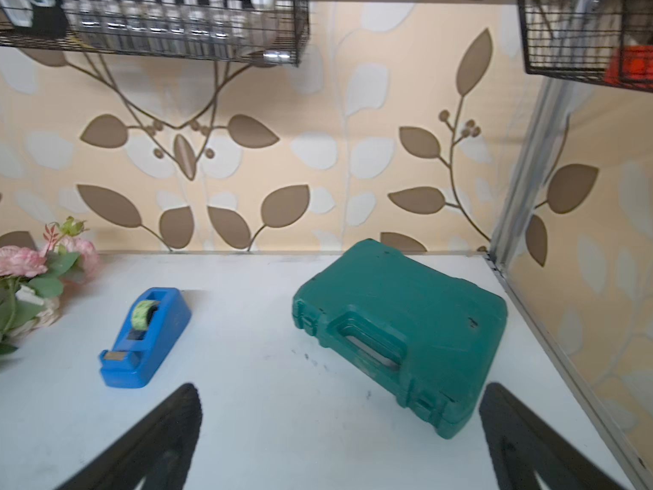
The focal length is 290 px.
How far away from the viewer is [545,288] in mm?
459

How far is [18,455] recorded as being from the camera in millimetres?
313

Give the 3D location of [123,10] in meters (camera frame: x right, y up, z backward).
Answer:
(-0.197, 0.213, -0.282)

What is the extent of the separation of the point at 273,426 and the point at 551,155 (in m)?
0.536

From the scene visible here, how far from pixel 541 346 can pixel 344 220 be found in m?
0.356

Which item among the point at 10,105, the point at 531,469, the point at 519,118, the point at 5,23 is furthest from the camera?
the point at 10,105

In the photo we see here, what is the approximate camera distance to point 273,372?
0.373 metres

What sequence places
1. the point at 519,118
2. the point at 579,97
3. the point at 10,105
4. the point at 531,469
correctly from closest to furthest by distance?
1. the point at 531,469
2. the point at 579,97
3. the point at 519,118
4. the point at 10,105

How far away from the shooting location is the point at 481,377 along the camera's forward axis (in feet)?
0.973

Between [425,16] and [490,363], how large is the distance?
1.421ft

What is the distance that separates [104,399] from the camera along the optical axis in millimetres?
355

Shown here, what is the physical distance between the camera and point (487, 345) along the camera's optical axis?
1.056 ft

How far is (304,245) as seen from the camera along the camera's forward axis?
587mm

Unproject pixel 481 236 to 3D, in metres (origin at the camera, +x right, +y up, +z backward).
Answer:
(0.308, 0.017, -0.557)

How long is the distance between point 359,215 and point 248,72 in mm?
288

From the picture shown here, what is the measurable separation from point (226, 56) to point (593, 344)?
21.68 inches

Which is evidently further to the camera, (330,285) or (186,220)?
(186,220)

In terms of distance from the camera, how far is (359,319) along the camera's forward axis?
373 millimetres

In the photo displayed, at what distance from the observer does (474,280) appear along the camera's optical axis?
0.503 meters

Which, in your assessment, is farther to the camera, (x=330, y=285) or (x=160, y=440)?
(x=330, y=285)

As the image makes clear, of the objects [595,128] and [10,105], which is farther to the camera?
[10,105]

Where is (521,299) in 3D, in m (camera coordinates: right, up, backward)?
(0.336, -0.087, -0.481)

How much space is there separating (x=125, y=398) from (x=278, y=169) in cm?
36.9
